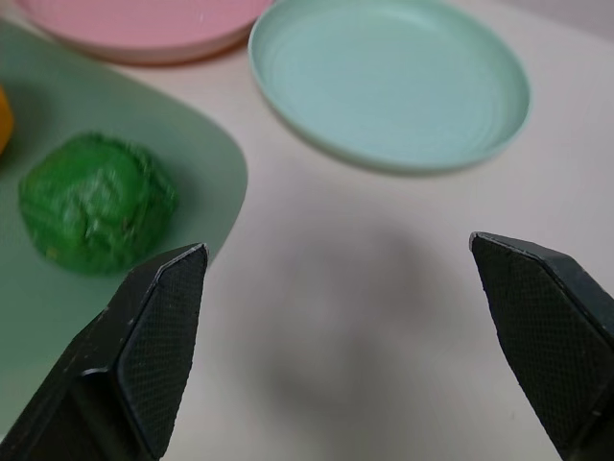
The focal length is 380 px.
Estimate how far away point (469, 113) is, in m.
0.28
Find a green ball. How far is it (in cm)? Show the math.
Pixel: (96, 202)
Edge pixels: (36, 249), (158, 161)
Size in pixels = √((158 − 36)² + (249 − 161)²) = 150 px
True size ≈ 6.2 cm
Distance = focal length × true size / size in pixels = 380 × 6.2 / 150 = 15.7 cm
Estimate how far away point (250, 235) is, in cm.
20.2
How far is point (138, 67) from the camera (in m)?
0.26
